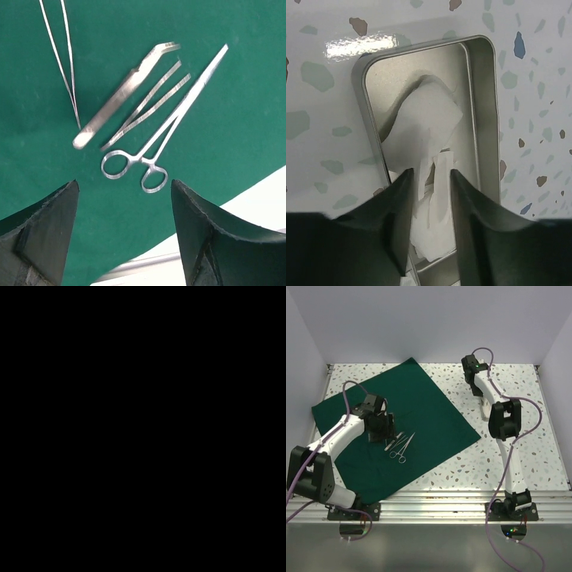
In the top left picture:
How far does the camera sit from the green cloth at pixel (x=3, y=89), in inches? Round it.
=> Approximately 6 inches.
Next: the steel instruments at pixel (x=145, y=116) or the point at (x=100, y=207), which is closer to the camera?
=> The steel instruments at pixel (x=145, y=116).
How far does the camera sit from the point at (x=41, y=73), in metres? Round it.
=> Approximately 0.17 metres.
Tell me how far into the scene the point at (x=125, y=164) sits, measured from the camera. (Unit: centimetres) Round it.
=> Approximately 23 centimetres.
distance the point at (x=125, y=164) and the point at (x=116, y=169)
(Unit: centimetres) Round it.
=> Approximately 1 centimetre.
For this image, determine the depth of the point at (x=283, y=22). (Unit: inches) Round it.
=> Approximately 8 inches.
